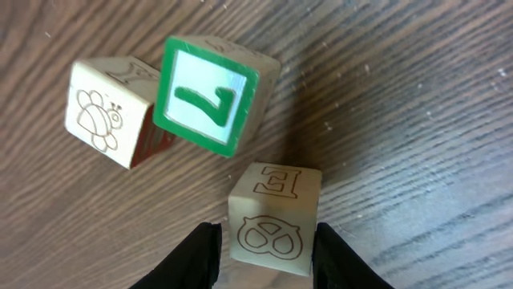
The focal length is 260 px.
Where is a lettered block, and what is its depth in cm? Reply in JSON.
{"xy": [275, 216], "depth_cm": 8.9}
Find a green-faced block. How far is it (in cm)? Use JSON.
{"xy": [203, 95], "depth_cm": 7.8}
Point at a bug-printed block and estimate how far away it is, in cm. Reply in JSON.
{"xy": [101, 116], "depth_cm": 9.1}
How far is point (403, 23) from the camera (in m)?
0.08
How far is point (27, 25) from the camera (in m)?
0.12
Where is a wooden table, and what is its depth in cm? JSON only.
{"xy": [417, 120], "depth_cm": 9.2}
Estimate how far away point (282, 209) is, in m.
0.09
